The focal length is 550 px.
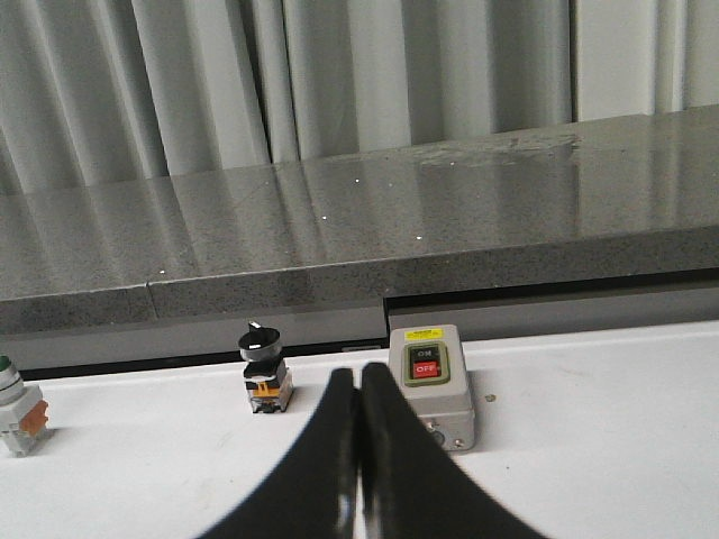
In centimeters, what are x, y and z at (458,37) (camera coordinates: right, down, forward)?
(19.6, -41.7, 105.9)

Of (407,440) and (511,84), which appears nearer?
(407,440)

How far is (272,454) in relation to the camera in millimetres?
418

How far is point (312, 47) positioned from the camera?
1050 mm

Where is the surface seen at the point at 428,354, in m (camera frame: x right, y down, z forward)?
(0.055, 0.074, 0.416)

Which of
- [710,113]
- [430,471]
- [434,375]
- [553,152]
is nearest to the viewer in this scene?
[430,471]

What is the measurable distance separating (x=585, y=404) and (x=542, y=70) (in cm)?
79.4

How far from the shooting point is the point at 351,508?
0.07m

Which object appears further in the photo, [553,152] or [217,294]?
[553,152]

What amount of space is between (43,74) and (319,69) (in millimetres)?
566

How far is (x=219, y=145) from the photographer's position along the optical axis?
1136 mm

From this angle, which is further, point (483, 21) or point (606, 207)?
point (483, 21)

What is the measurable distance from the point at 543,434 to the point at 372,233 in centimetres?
26.8

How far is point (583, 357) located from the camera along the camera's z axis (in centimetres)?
47.4

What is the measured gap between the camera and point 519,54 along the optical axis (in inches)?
41.39

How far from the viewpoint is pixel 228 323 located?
1.794ft

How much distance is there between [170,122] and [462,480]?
1.15m

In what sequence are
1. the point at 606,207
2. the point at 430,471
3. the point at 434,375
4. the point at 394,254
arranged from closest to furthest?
1. the point at 430,471
2. the point at 434,375
3. the point at 394,254
4. the point at 606,207

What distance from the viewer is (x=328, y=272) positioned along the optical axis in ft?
1.67

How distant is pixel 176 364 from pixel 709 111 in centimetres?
93.2

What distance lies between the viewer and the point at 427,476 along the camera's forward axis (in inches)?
2.87

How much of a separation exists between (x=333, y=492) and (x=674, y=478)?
0.35m

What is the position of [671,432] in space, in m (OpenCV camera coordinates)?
(0.212, 0.119, 0.375)
